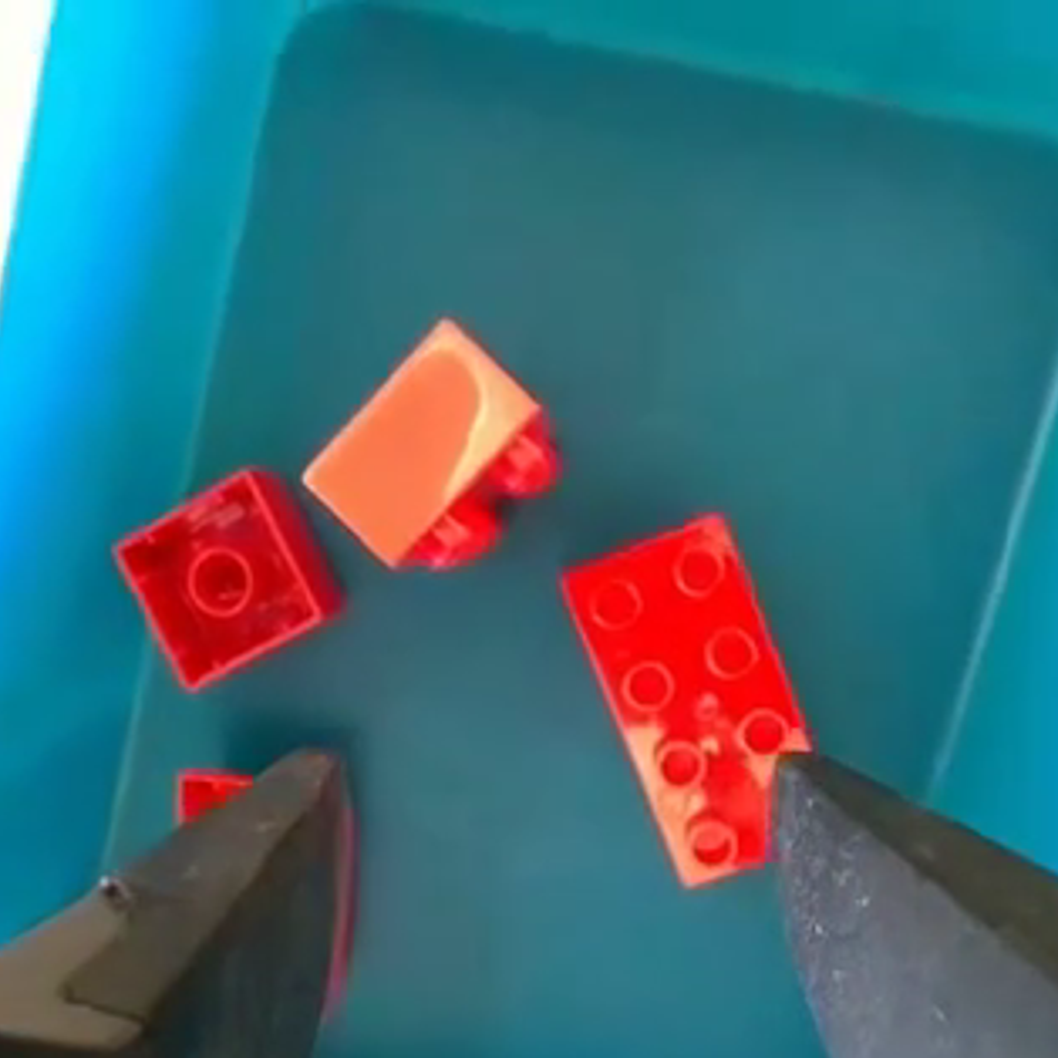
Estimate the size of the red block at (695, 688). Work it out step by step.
True size ~ 6.1 cm
Edge pixels: (639, 546), (764, 859)
Size in the image = sqrt((764 - 639)**2 + (859 - 546)**2) = 337 px
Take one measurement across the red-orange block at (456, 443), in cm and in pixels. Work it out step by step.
True size ~ 3.2 cm
Edge pixels: (361, 539), (516, 385)
Size in the image = sqrt((516 - 361)**2 + (539 - 385)**2) = 218 px
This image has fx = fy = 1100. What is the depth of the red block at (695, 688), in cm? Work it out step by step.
Depth = focal length * true size / size in the image = 1100 * 6.1 / 337 = 19.9 cm
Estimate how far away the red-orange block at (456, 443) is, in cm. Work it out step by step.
Depth = focal length * true size / size in the image = 1100 * 3.2 / 218 = 16.1 cm
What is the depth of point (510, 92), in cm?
21.8
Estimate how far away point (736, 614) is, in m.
0.195
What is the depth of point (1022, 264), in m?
0.209
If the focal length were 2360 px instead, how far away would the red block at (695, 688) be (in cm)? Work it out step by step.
Depth = focal length * true size / size in the image = 2360 * 6.1 / 337 = 42.7 cm
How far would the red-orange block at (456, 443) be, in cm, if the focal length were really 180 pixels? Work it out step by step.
Depth = focal length * true size / size in the image = 180 * 3.2 / 218 = 2.6 cm
